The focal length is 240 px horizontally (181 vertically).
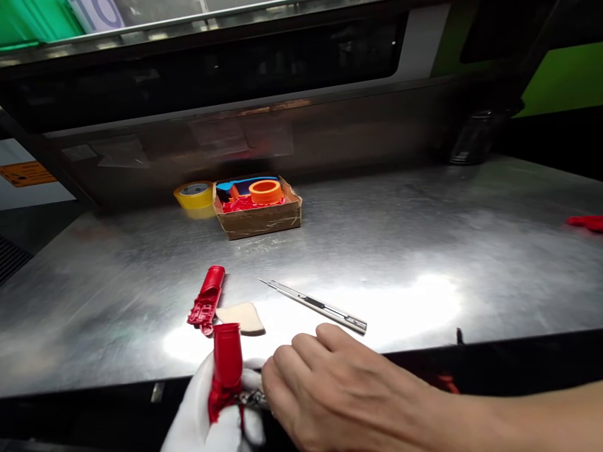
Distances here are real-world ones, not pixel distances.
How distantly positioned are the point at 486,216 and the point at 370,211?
0.19 meters

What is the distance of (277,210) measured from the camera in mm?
426

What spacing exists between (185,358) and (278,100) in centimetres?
63.9

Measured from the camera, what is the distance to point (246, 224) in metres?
0.43

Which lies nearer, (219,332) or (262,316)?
(219,332)

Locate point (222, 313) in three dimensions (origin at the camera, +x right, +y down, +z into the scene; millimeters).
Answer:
(-103, 153, 304)

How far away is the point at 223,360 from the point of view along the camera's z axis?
210 millimetres

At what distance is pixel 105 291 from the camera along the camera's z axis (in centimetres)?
35.1

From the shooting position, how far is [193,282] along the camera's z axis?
36.5 cm

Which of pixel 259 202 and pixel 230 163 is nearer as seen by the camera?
pixel 259 202

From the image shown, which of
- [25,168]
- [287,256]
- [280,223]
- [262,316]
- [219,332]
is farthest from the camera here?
[25,168]

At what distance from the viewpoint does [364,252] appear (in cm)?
41.4

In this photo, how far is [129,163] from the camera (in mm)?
508

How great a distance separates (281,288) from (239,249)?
0.13 metres

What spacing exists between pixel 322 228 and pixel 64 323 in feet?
1.52

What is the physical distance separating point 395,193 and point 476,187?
166mm

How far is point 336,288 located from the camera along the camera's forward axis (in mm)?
350

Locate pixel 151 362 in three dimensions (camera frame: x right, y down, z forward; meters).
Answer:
(-0.177, 0.215, 0.262)

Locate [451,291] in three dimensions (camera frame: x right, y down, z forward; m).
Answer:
(0.188, 0.111, 0.347)

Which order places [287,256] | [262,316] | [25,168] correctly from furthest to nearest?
[25,168]
[287,256]
[262,316]

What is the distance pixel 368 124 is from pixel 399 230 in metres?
0.38

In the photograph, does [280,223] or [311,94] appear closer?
[280,223]

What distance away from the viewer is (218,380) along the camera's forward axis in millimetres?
204
